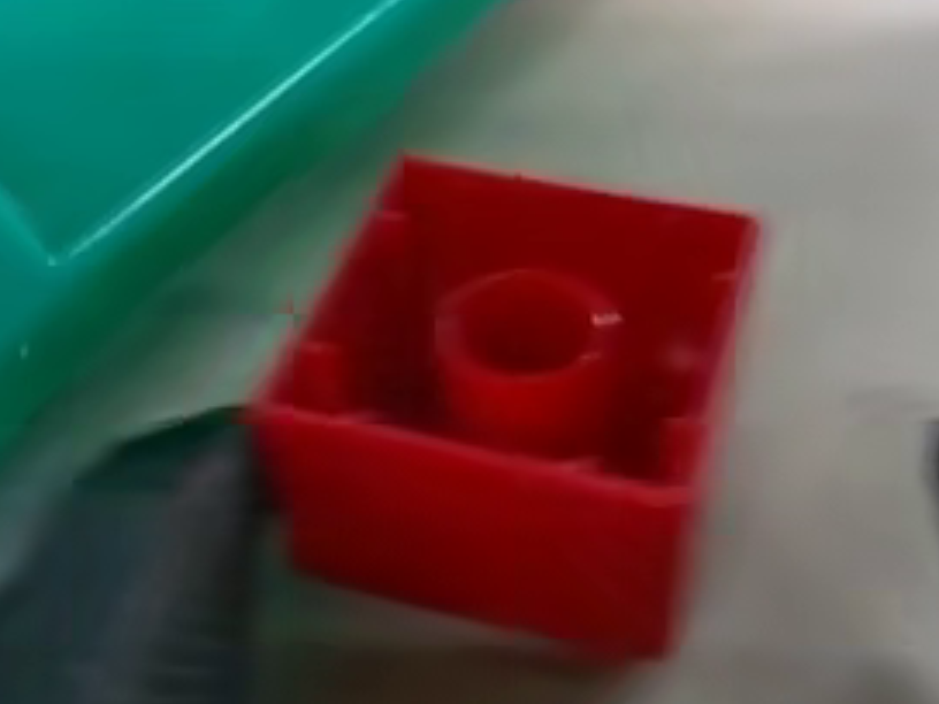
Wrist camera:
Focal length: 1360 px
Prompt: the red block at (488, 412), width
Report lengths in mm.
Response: My estimate is 32 millimeters.

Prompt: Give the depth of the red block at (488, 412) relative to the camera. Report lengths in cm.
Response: Approximately 10.2 centimeters.

